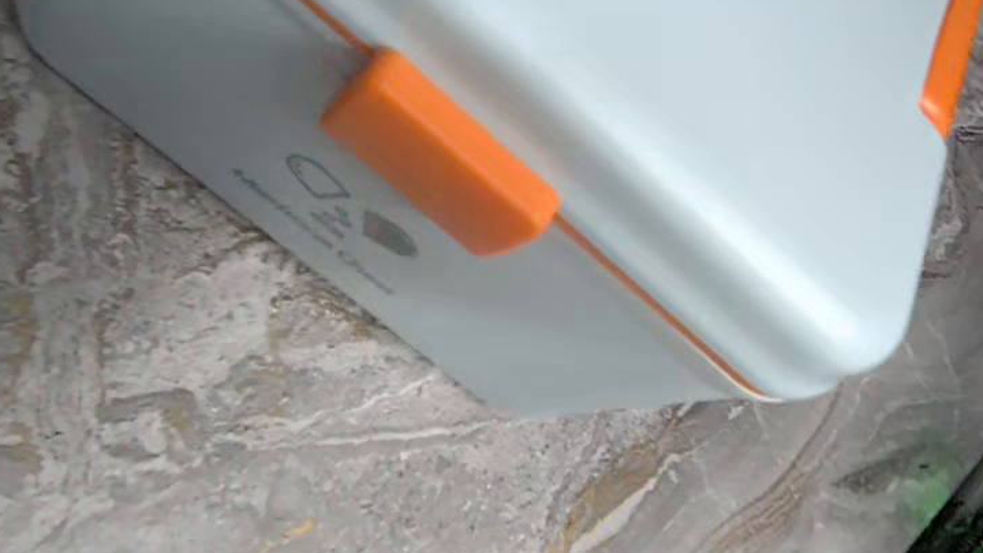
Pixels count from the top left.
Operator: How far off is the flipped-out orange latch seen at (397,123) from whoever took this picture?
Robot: 17 centimeters
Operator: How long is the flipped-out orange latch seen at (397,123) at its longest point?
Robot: 5 centimeters
